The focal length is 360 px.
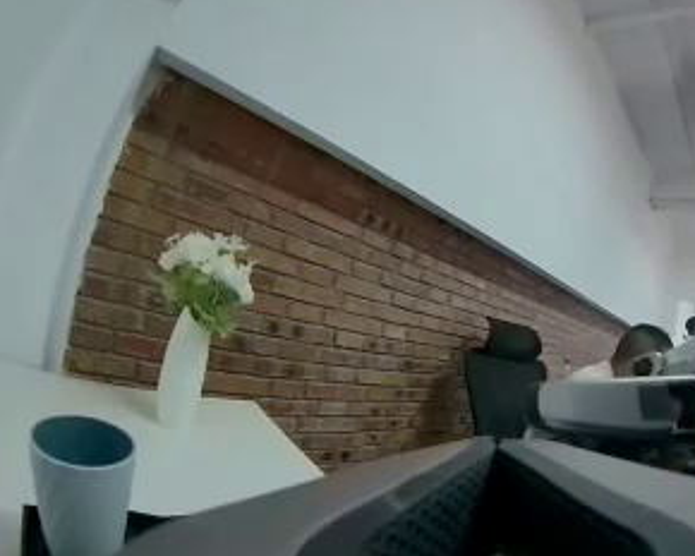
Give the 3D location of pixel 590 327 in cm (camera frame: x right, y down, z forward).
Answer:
(178.3, 39.6, 227.8)

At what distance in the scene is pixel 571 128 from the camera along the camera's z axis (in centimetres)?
157.2

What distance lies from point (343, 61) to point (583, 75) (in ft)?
5.27

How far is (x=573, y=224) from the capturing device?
1688mm

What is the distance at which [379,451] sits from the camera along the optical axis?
131.6 centimetres

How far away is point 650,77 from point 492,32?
1.55 m

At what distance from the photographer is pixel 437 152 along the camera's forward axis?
3.682 ft

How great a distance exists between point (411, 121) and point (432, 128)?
0.09 m

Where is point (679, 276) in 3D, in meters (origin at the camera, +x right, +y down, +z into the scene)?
(3.941, 0.004, 3.139)

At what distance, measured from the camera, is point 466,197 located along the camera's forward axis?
1.22 metres

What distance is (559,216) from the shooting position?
1.59m

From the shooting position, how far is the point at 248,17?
775 millimetres

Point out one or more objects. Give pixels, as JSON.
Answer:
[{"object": "cup", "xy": [80, 490]}]

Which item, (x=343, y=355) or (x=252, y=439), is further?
(x=343, y=355)

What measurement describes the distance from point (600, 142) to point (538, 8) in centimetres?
97.7

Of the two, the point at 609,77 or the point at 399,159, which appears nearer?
the point at 399,159

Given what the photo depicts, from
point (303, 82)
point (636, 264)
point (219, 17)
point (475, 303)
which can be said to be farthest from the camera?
point (636, 264)

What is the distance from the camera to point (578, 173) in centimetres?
166.4
